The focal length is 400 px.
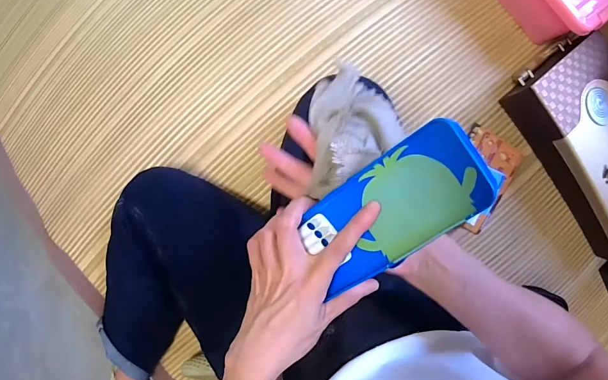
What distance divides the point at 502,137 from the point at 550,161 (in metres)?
0.091

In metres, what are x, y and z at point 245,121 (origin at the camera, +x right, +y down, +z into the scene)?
(-0.093, -0.108, 0.620)

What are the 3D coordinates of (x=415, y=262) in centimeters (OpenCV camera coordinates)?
(9.9, 6.4, 33.6)

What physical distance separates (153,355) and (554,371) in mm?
605

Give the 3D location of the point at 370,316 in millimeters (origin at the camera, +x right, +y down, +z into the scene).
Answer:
(69, 134, 401)

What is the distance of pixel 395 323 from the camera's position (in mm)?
394

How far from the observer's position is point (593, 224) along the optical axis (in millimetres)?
526

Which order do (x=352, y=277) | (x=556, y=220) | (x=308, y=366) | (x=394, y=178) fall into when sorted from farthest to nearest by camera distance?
(x=556, y=220)
(x=308, y=366)
(x=352, y=277)
(x=394, y=178)

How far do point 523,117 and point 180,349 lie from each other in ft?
2.326

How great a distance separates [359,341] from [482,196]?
209mm

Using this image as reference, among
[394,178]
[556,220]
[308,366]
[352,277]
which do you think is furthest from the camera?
[556,220]

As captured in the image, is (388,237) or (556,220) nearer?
(388,237)

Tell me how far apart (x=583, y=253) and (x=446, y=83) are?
39.6cm

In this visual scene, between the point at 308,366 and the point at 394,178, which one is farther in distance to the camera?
the point at 308,366

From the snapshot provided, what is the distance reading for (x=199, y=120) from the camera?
2.044 ft

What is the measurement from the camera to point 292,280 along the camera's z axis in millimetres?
328

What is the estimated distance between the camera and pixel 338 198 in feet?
1.071

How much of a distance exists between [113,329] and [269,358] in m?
0.409

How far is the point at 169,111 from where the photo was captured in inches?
24.64

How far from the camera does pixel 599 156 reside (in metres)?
0.474

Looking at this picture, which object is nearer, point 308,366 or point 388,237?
point 388,237

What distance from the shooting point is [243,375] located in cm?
30.9

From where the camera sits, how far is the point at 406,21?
0.579m
